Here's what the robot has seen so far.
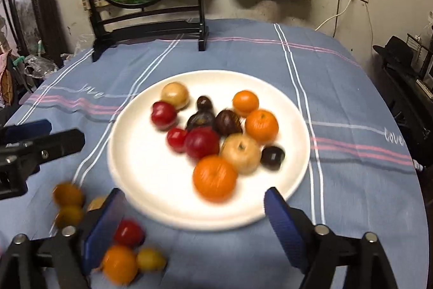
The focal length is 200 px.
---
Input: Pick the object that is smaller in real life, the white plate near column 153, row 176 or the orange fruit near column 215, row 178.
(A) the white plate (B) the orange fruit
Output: B
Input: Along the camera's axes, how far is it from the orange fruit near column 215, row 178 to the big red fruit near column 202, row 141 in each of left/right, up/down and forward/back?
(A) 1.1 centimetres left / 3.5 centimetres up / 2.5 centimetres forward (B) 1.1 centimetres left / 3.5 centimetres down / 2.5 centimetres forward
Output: A
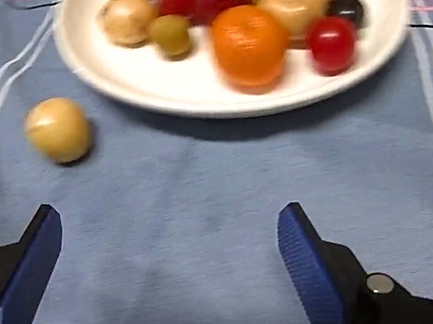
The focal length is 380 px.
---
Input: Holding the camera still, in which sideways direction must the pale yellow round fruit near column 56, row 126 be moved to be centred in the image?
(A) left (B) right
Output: B
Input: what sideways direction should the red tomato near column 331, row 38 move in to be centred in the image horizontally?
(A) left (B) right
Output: A
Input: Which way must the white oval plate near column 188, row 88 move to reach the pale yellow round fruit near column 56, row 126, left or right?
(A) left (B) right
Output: A
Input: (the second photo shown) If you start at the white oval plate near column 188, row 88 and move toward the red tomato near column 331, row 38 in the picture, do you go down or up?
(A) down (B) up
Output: B
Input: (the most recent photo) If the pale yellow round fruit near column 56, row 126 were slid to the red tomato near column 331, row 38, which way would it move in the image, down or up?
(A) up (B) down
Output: A
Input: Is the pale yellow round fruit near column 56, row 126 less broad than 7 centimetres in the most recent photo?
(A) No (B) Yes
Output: B
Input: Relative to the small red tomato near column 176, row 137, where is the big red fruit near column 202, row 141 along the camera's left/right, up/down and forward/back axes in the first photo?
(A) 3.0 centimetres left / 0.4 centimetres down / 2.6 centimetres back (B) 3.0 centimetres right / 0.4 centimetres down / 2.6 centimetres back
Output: B
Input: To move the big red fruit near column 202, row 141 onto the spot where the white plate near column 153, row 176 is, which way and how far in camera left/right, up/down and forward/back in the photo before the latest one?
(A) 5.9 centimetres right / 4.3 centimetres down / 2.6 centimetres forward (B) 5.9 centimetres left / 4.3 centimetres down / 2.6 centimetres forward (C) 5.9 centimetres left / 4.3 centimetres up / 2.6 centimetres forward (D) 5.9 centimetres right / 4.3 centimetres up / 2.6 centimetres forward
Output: B
